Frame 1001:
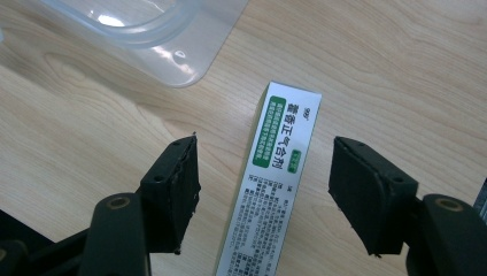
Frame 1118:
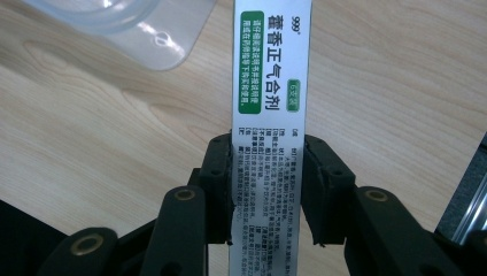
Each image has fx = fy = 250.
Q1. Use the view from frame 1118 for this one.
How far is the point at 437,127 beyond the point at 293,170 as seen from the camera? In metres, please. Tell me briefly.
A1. Approximately 0.116 m.

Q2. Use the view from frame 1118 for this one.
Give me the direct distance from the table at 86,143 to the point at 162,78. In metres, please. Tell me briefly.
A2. Close to 0.087 m.

